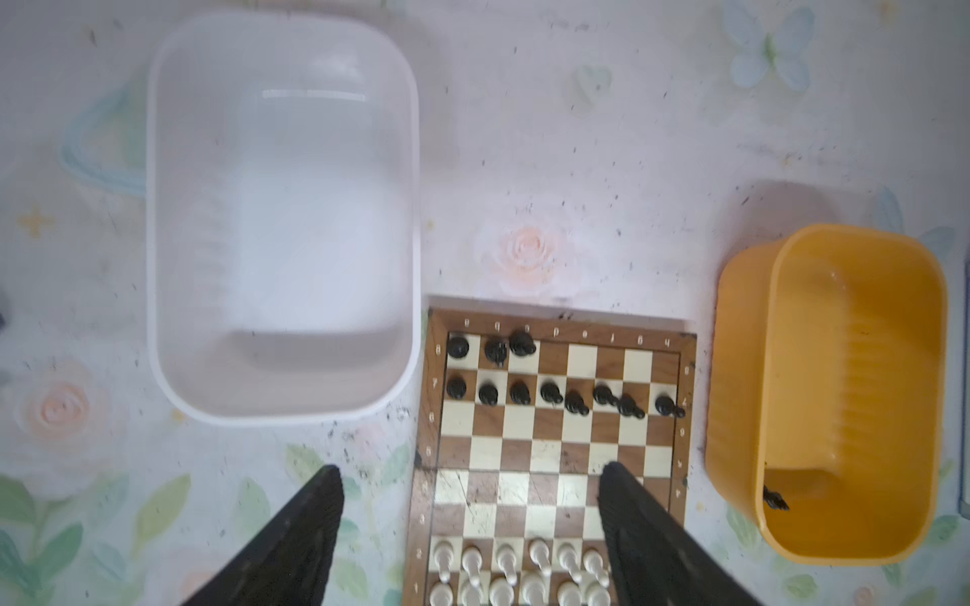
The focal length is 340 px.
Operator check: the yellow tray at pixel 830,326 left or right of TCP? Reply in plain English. From what I can see, right.
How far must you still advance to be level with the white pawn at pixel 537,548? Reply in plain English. Around 9.9 centimeters forward.
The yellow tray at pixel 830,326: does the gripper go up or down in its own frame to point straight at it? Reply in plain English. Shift down.
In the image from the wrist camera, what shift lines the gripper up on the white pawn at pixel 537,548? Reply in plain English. Translate 5.4 centimeters right and 21.2 centimeters down.
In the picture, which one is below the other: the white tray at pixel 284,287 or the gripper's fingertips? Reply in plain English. In the picture, the gripper's fingertips are below the white tray at pixel 284,287.
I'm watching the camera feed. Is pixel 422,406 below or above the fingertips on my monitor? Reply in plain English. In the image, pixel 422,406 is above the fingertips.
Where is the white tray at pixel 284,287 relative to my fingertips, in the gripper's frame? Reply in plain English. The fingertips will meet the white tray at pixel 284,287 after a gripper-frame move of 14.9 centimeters left, 3.3 centimeters down and 18.8 centimeters forward.
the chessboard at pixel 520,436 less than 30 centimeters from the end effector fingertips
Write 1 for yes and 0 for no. 1
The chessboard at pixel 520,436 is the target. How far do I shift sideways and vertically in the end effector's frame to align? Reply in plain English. Move the gripper 4.2 centimeters right and 13.9 centimeters down.
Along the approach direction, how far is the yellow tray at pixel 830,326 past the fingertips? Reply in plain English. Around 21.8 centimeters forward.
